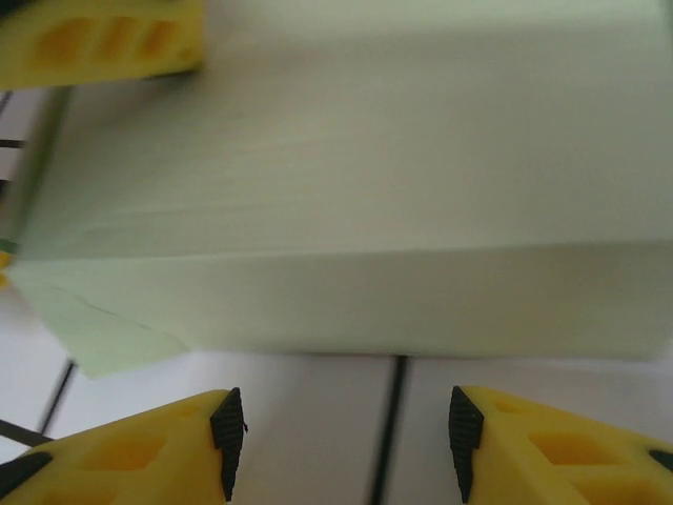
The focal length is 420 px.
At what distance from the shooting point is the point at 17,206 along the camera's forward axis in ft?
0.333

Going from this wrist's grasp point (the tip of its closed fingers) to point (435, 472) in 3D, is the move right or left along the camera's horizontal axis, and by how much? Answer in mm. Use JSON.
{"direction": "right", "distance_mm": 20}

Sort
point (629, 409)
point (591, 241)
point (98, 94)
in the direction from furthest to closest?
point (98, 94) → point (629, 409) → point (591, 241)

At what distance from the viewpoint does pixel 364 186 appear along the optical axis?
80 millimetres

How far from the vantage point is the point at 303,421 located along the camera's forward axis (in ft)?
0.341

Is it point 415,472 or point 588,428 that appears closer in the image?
point 588,428

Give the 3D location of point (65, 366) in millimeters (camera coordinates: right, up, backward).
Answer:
(-84, -34, -128)

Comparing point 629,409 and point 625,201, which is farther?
point 629,409

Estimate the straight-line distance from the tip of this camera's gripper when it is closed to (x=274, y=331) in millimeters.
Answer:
25

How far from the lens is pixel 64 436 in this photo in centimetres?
11.9

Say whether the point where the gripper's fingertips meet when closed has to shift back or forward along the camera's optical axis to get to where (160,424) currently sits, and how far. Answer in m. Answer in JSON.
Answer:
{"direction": "back", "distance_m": 0.020}

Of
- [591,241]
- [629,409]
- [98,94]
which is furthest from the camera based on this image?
[98,94]

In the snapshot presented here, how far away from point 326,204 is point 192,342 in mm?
61

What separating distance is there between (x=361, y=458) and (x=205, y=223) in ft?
0.211

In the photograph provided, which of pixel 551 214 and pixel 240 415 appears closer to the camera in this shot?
pixel 551 214

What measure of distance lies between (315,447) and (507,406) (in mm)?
47

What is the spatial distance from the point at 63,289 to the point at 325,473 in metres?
0.076

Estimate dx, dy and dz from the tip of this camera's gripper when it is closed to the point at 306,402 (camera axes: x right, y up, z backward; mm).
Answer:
(-10, -3, -12)

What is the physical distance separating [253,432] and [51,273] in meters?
0.062

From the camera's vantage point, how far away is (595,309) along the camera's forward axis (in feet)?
0.257

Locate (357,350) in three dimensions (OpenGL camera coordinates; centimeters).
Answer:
(0.5, -2.4, -10.5)

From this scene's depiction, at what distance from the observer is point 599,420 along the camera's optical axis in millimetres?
88

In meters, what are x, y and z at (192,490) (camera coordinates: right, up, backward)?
(-0.023, -0.037, -0.065)

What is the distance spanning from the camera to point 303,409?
10.5cm

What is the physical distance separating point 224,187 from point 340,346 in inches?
1.86

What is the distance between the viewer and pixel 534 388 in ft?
0.306

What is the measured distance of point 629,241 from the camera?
64 mm
